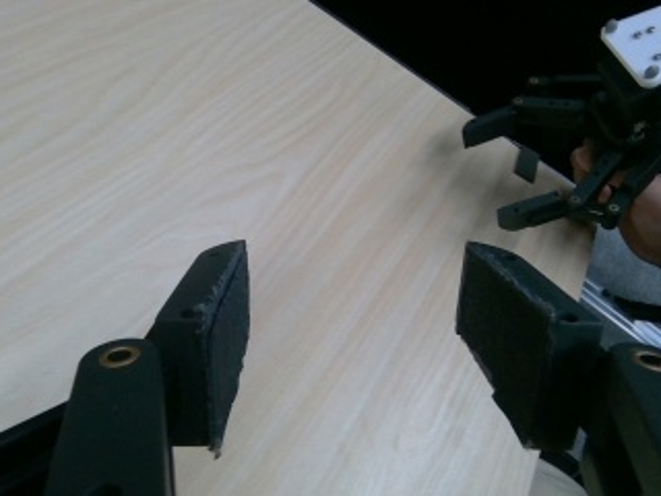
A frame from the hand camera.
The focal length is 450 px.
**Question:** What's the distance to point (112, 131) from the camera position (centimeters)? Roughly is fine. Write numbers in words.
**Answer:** Twenty-nine centimetres

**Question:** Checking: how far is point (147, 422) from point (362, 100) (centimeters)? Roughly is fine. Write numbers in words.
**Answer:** Thirty-eight centimetres

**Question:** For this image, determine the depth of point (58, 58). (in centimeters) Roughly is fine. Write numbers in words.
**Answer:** Thirty centimetres

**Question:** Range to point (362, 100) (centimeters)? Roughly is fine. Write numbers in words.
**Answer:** Forty centimetres

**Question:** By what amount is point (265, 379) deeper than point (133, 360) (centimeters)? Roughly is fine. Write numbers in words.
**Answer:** Seventeen centimetres

